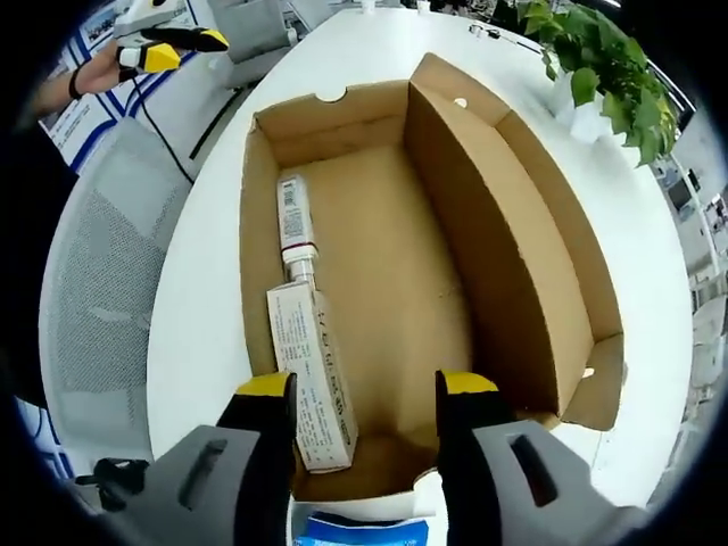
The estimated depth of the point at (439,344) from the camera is 18.1 cm.
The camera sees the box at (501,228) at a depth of 12.8 cm.
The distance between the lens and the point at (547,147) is 26.4 cm.
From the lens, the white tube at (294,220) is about 19.3 cm away.
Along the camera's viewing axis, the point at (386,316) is 19.1 cm out.
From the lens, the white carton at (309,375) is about 12.2 cm away.
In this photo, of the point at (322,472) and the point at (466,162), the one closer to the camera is the point at (322,472).
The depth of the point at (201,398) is 17.3 cm.
